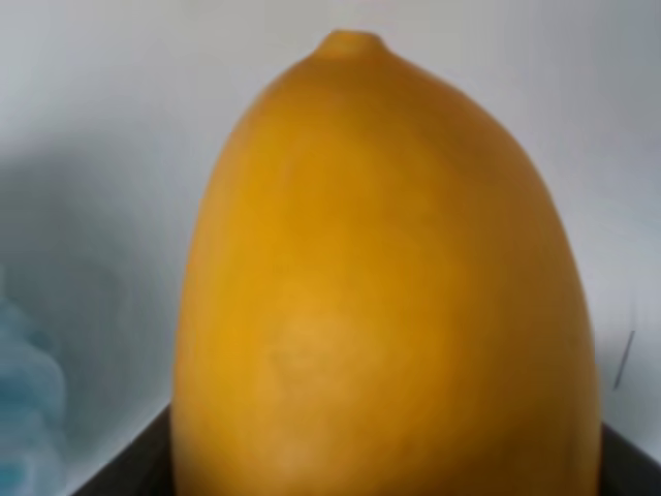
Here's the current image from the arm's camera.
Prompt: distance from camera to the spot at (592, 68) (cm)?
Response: 24.9

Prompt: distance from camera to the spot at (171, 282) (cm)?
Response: 26.5

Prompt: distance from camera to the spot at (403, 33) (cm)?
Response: 24.1

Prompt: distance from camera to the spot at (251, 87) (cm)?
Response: 24.4

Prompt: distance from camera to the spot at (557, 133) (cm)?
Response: 25.6

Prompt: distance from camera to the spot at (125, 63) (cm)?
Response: 23.9

